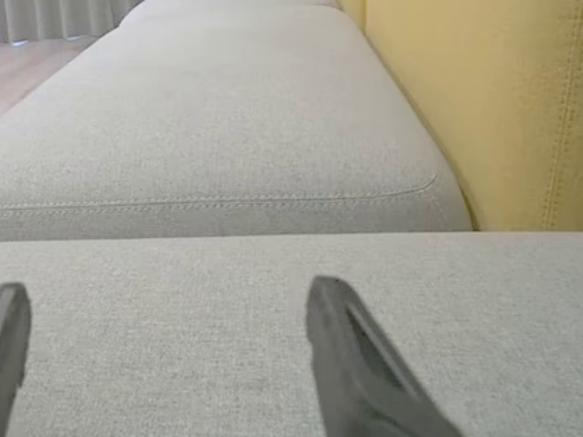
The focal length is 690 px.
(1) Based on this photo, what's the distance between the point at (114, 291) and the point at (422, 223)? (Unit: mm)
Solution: 343 millimeters
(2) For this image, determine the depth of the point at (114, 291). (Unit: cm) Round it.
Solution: 37 centimeters
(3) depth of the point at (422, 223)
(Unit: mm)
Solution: 638 millimeters
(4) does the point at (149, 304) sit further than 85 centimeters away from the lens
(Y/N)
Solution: N
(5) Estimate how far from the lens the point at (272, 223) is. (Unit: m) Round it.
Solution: 0.62 meters
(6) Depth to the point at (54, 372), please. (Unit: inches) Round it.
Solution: 12 inches
